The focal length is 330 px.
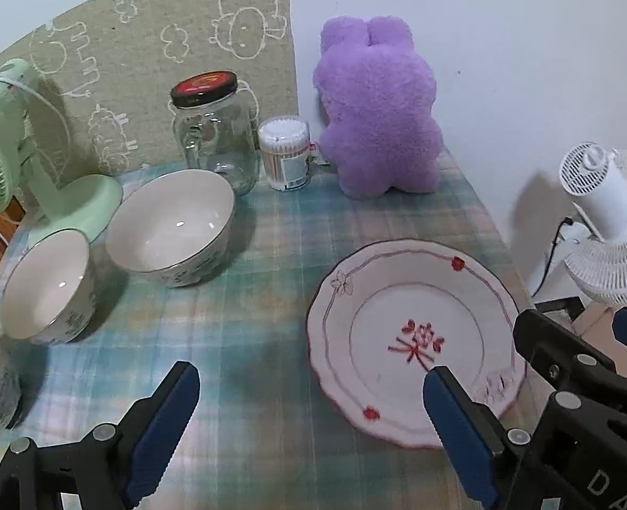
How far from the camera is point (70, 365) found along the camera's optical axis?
245 mm

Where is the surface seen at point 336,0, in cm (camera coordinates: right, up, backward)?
(2.8, 30.6, -30.5)

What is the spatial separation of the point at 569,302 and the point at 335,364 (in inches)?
50.35

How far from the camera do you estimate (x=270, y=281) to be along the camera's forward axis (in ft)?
0.990

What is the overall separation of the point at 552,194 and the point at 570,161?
0.766ft

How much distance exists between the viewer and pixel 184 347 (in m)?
0.260

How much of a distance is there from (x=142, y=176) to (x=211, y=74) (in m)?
0.207

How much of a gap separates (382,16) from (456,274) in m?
0.320

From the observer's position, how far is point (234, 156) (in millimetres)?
342

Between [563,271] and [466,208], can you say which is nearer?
[466,208]

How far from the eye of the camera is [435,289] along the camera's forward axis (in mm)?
279

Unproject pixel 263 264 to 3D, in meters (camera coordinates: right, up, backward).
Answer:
(-0.049, -0.009, -0.315)

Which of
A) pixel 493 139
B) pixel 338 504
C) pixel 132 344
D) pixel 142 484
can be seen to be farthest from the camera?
pixel 493 139

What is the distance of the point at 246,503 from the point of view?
0.585ft

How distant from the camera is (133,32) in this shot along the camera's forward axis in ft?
0.971

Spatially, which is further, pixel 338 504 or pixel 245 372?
pixel 245 372

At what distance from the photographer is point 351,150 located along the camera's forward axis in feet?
1.100

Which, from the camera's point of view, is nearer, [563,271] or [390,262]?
[390,262]

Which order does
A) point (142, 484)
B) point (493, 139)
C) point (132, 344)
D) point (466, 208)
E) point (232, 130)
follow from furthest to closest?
1. point (493, 139)
2. point (466, 208)
3. point (232, 130)
4. point (132, 344)
5. point (142, 484)

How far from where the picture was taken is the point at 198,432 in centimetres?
21.3

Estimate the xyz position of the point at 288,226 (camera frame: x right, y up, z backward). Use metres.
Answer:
(-0.027, 0.030, -0.347)

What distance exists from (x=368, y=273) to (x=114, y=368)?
0.808 feet

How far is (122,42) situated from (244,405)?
443 millimetres
